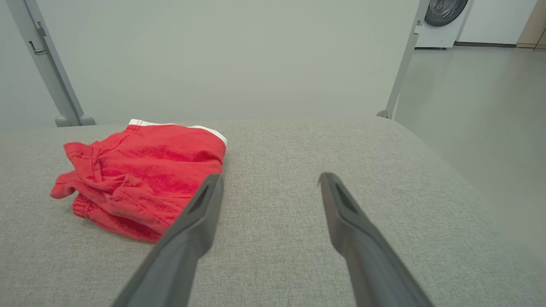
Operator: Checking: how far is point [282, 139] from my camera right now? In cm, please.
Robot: 39.2 cm
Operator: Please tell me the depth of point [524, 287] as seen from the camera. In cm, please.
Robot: 21.8 cm
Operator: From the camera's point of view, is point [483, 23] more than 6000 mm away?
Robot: no
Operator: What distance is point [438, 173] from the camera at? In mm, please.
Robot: 347 mm
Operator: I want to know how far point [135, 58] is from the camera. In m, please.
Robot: 0.624 m
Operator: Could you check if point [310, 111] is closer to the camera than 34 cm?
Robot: no
